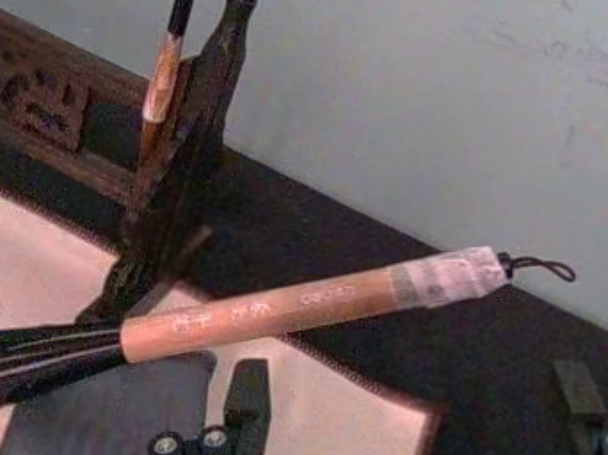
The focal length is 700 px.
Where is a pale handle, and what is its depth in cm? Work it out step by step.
Pixel: (466, 274)
Edge pixels: (121, 345), (501, 267)
Apparent span = sqrt((501 - 121)**2 + (345 - 267)**2) = 388 px
Actual span ~ 11.2 cm
Distance = focal length * actual span / apparent span = 700 * 11.2 / 388 = 20.2 cm
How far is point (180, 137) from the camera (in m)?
0.28
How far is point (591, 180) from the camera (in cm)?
43.5
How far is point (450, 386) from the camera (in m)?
0.36
